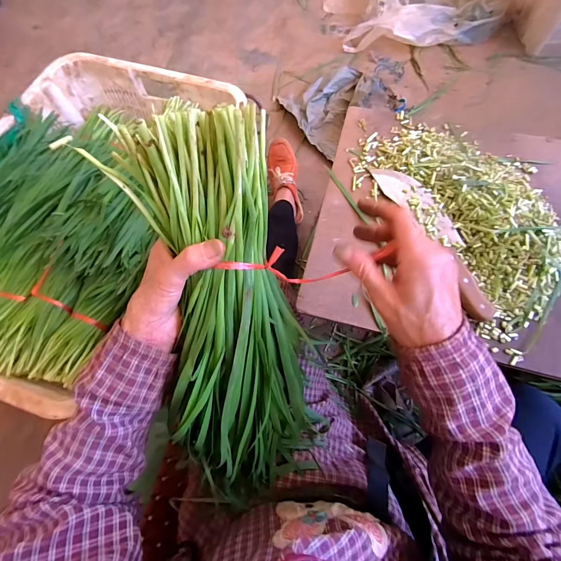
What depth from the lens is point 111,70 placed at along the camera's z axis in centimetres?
70.5

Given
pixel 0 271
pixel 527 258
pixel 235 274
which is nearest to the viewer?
pixel 235 274

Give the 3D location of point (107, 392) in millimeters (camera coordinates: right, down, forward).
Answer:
(-149, 97, 276)

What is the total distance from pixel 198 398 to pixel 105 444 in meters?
0.100

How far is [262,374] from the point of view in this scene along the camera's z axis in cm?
32.3

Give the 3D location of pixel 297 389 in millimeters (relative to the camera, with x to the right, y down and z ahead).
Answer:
(19, 117, 344)

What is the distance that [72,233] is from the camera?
558mm

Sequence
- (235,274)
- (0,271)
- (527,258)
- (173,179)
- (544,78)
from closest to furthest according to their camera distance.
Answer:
(173,179) → (235,274) → (527,258) → (0,271) → (544,78)

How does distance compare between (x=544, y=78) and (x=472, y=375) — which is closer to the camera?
(x=472, y=375)

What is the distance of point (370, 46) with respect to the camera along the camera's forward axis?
1.187 meters

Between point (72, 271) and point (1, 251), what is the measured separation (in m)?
0.148

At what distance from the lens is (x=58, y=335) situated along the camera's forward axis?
0.514 m

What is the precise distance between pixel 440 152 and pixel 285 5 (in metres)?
1.228

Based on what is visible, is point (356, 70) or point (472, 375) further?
point (356, 70)

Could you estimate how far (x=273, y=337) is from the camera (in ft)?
1.045

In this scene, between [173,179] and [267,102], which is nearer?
[173,179]

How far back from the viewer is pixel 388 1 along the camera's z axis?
3.901 ft

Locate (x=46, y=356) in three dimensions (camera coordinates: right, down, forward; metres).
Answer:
(-0.368, 0.120, 0.502)

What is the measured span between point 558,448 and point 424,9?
1394 millimetres

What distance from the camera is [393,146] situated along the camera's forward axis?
1.894 ft

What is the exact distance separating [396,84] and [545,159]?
2.485 feet

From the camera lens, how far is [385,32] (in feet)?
3.709

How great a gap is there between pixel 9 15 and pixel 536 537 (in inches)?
84.65
